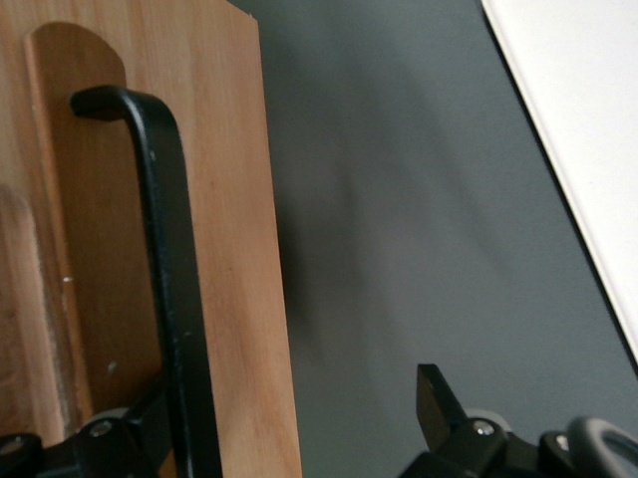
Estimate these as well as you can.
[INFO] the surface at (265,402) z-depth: 7.5 inches.
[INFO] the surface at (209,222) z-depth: 6.7 inches.
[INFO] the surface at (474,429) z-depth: 3.8 inches.
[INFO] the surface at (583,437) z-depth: 3.6 inches.
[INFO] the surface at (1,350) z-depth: 4.2 inches.
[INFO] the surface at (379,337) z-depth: 14.8 inches.
